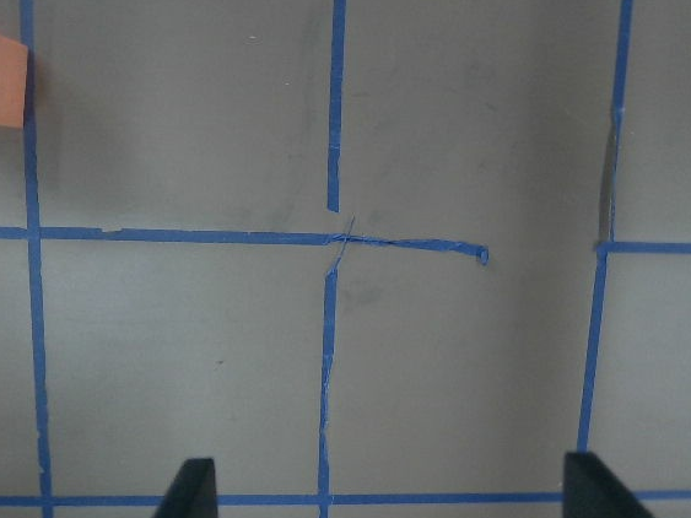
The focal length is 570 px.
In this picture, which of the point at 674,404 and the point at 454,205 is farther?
the point at 674,404

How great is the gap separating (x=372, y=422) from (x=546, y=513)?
19.2cm

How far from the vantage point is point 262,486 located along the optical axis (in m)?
0.511

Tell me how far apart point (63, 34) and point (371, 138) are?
0.834 feet

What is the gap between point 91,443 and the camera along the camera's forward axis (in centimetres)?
49.4

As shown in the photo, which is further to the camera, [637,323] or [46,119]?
[637,323]

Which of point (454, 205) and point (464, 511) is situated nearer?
point (454, 205)

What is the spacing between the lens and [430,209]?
0.484 metres

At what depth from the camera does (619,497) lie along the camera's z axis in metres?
0.120

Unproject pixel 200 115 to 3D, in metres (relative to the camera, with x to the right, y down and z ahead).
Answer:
(-0.117, -0.115, 0.459)

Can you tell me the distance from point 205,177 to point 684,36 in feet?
1.362

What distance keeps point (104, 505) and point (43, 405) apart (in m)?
0.105

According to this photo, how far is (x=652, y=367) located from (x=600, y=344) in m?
0.056

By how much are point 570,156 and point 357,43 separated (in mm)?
202

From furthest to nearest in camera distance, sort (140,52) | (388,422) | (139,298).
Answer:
1. (388,422)
2. (139,298)
3. (140,52)

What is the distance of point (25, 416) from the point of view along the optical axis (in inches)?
19.14

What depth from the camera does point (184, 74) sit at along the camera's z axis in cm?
45.3

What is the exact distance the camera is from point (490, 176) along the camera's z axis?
1.585ft

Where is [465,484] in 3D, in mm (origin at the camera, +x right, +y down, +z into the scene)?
(111, 208, 525)

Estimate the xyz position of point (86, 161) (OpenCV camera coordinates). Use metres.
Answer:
(-0.209, -0.079, 0.458)

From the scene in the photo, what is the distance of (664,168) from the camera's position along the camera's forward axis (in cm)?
49.3

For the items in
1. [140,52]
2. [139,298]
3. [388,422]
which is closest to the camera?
[140,52]

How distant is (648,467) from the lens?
535mm
